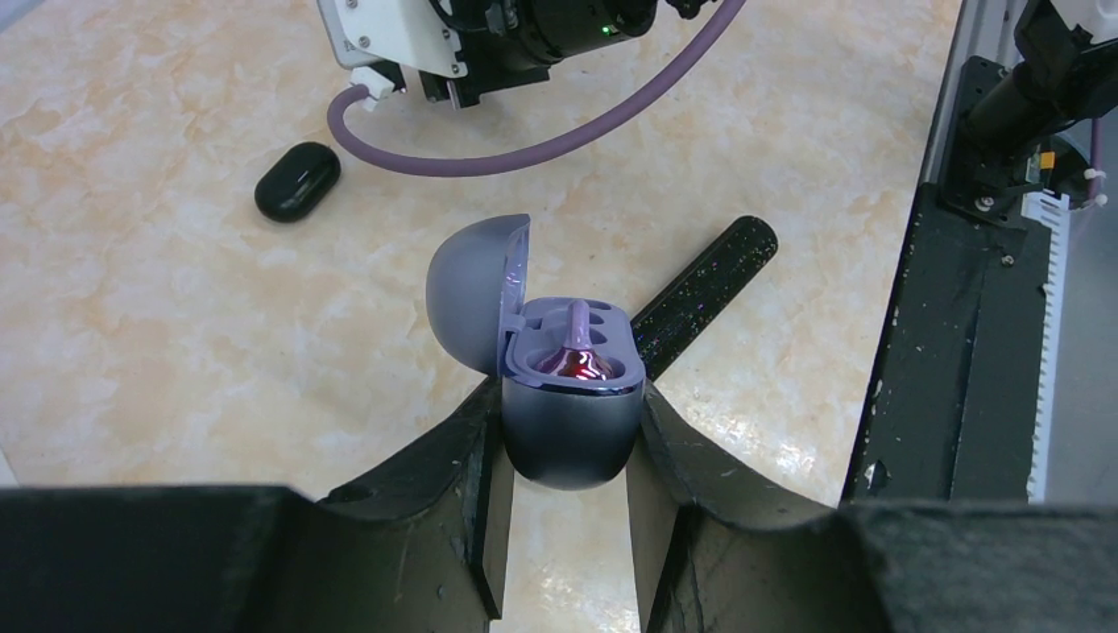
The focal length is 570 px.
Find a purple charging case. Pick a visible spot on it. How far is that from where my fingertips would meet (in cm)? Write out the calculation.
Where the fingertips would meet: at (568, 390), depth: about 14.9 cm
Purple charging case: at (568, 416), depth: about 9.9 cm
Ahead = object depth - fingertip depth = 9.9 - 14.9 = -5.0 cm
Right of the fingertips: about 0.0 cm
Down from the fingertips: about -0.2 cm
Straight-line distance = sqrt(ahead^2 + right^2 + down^2) = sqrt((-5.0)^2 + 0.0^2 + (-0.2)^2) = 5.0 cm
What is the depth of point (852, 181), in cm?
48.6
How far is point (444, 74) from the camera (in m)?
0.342
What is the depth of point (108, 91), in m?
0.425
